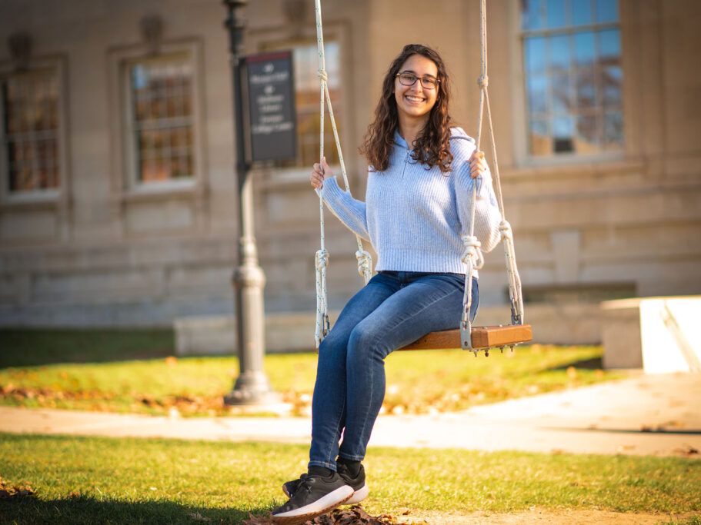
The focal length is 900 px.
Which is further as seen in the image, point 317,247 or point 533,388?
point 317,247

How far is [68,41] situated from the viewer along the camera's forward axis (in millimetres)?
18443

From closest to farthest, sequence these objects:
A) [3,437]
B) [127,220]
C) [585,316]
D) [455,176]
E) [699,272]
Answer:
[455,176], [3,437], [585,316], [699,272], [127,220]

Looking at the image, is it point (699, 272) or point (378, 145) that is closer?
point (378, 145)

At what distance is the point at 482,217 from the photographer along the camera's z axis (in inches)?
166

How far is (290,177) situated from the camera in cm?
1687

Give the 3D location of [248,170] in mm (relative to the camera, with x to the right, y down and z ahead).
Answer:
(-1056, -960, 9398)

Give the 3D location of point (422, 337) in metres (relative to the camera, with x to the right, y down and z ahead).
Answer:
(0.33, 0.34, 4.15)

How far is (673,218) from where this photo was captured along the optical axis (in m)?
14.3

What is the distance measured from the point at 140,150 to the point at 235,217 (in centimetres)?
284

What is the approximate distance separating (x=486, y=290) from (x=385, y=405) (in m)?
6.56

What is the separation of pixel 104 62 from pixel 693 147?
11.3m

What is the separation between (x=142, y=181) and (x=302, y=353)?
705cm

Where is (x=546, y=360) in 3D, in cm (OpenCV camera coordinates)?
(241, 121, 1109)

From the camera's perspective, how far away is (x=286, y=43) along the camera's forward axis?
1709 centimetres

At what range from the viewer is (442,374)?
10.9 m

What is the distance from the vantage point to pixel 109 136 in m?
18.2

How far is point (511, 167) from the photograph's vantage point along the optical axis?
15288mm

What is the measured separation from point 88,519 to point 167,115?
48.1 ft

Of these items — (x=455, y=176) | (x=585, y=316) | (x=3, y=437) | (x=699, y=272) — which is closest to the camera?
(x=455, y=176)

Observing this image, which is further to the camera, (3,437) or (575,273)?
(575,273)

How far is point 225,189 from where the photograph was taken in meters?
17.2

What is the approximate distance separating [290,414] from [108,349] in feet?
19.6
